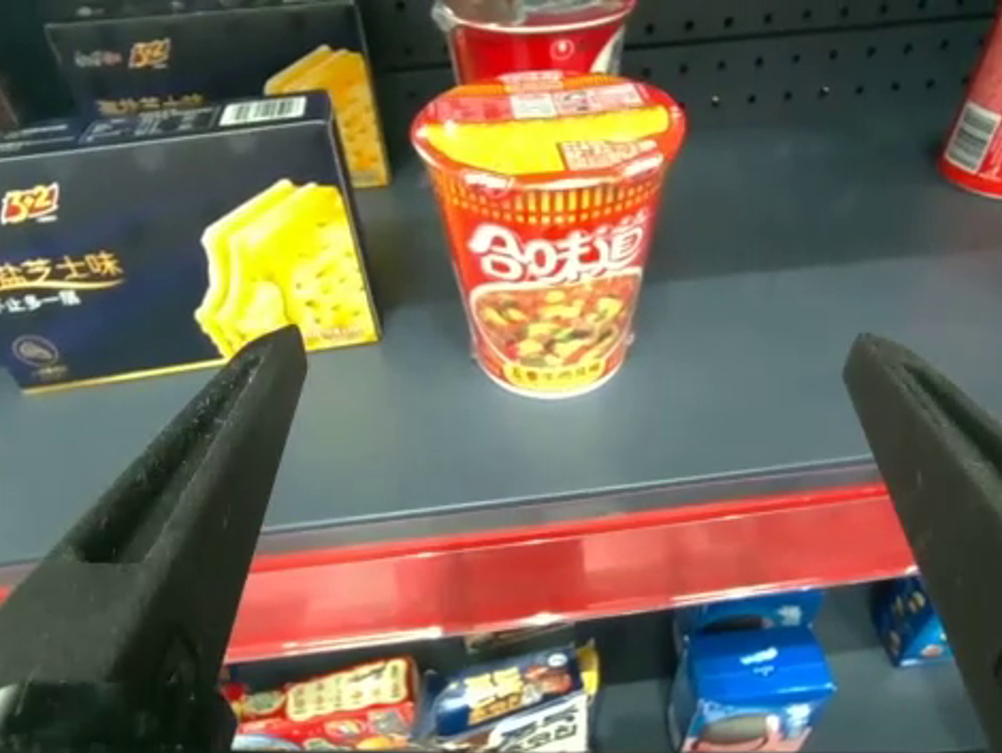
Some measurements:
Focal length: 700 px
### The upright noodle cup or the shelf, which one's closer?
the upright noodle cup

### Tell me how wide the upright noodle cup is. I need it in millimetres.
75 mm

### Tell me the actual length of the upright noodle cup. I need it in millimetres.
122 mm

